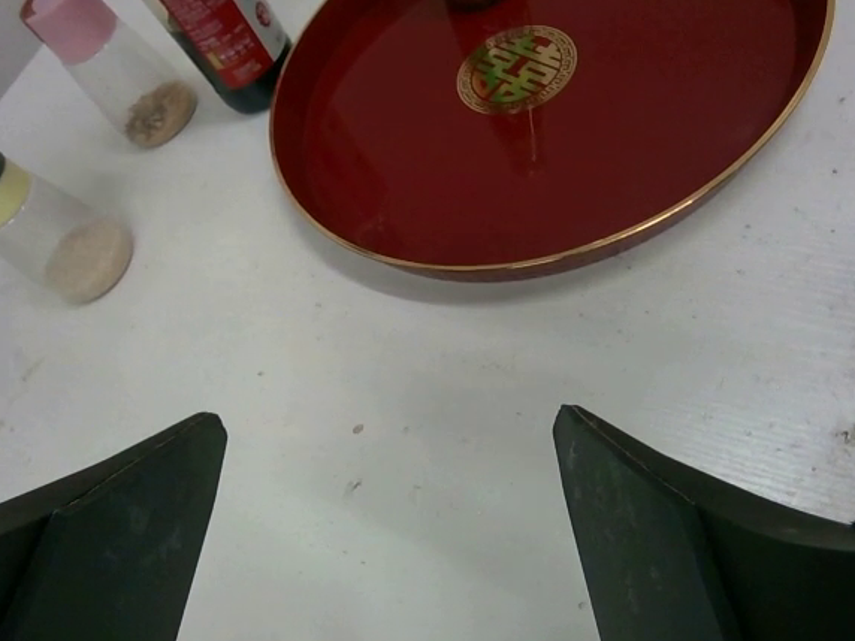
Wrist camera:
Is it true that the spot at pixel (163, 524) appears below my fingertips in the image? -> Yes
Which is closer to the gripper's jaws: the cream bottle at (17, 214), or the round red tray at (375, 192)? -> The round red tray
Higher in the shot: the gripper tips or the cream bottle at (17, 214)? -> The cream bottle at (17, 214)
